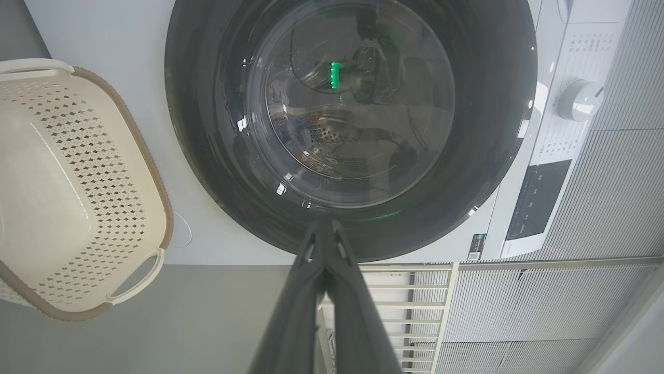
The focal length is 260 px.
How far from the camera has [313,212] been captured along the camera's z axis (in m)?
0.404

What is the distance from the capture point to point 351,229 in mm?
402

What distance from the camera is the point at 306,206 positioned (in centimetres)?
40.4
